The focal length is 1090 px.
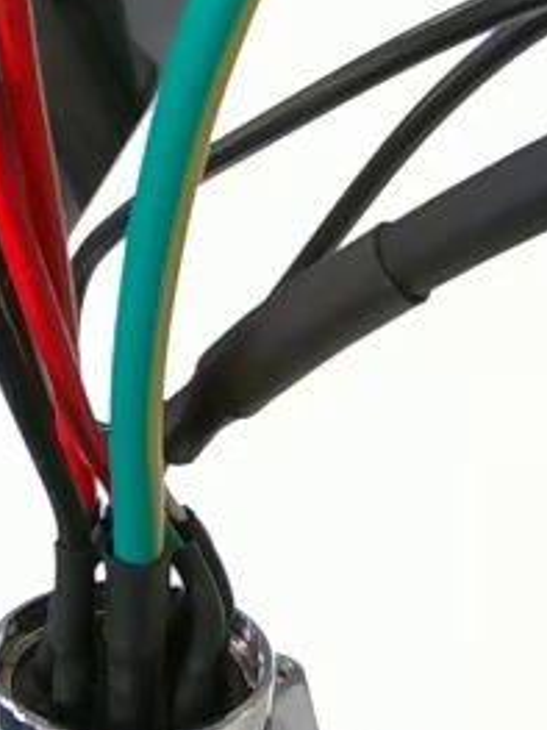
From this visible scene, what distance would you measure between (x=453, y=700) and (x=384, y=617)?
30mm

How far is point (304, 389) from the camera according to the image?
372mm

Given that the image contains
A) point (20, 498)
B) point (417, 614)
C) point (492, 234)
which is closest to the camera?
point (492, 234)

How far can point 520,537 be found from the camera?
0.327 metres

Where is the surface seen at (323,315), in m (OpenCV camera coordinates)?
(0.003, -0.004, 0.079)

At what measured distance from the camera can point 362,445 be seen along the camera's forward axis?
13.99 inches

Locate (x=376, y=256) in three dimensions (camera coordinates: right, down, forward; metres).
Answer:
(0.007, -0.008, 0.077)

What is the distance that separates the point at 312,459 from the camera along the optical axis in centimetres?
35.6

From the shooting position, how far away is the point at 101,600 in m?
0.089

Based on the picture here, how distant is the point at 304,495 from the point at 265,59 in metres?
0.218

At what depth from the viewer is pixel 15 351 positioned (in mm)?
85

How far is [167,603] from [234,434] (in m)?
0.280

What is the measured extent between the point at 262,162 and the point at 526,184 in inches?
14.71

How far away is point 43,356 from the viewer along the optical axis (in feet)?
0.282

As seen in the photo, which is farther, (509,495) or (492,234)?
(509,495)

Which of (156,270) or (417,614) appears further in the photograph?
(417,614)

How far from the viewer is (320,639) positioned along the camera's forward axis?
32.2 cm

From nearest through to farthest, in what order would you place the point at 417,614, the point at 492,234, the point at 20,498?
the point at 492,234
the point at 417,614
the point at 20,498

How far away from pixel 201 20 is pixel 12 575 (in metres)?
0.314

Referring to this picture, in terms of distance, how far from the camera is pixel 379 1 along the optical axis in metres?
0.482

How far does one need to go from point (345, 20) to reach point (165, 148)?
0.433 m

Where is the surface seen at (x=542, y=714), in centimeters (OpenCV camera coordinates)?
(6.9, 9.0, 29.9)

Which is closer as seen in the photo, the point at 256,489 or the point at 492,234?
the point at 492,234
